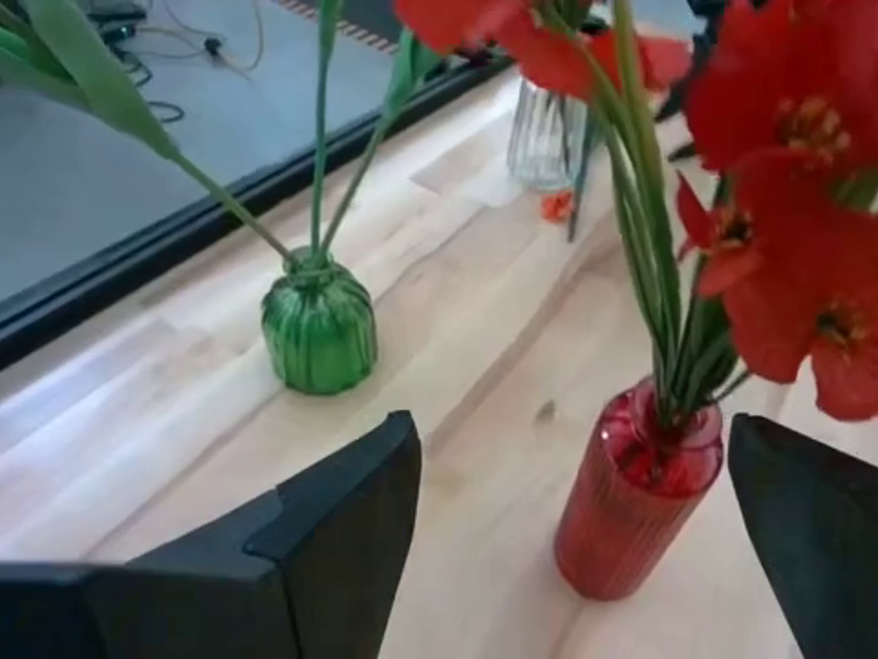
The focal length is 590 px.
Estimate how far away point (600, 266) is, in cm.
46.7
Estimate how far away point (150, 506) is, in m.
0.302
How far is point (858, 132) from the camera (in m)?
0.084
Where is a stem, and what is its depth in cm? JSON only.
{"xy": [233, 204], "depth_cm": 27.4}
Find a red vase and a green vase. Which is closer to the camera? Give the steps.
Red vase: pixel (648, 475), depth ≈ 22.3 cm
Green vase: pixel (319, 304), depth ≈ 33.2 cm
Depths: 22.3 < 33.2
Answer: red vase
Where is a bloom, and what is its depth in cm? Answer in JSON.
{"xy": [867, 328], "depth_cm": 10.1}
